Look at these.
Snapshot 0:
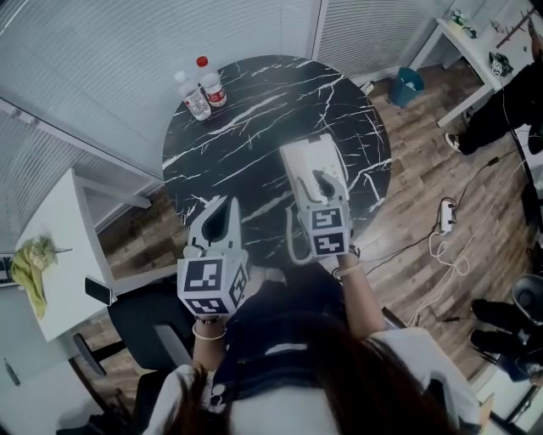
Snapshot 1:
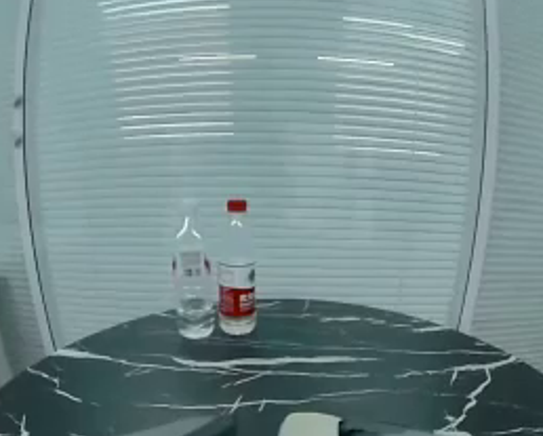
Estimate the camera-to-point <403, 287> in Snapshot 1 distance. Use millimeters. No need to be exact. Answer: 698 millimeters
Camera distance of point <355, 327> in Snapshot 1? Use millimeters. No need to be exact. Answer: 540 millimeters
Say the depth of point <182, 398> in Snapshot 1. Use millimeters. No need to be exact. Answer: 341 millimeters
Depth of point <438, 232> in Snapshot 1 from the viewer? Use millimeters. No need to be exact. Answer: 677 millimeters
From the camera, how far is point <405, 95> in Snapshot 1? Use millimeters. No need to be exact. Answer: 641 millimeters
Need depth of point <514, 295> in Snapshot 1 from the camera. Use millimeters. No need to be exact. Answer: 666 millimeters
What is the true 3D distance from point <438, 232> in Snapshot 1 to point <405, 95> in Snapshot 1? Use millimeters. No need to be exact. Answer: 315 millimeters
